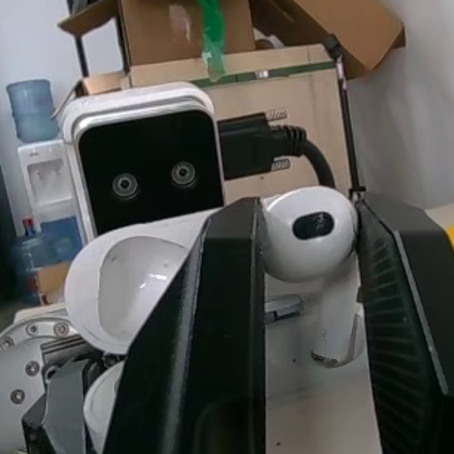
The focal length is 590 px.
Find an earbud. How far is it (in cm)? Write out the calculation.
Pixel: (310, 221)
Endpoints: (310, 187), (310, 279)
Apparent size = 279 − 187 = 92 px
True size ≈ 1.5 cm
Distance = focal length × true size ÷ apparent size = 590 × 1.5 ÷ 92 = 9.6 cm
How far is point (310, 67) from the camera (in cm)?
108.5
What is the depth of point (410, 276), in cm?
6.9
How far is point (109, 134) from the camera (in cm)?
16.2
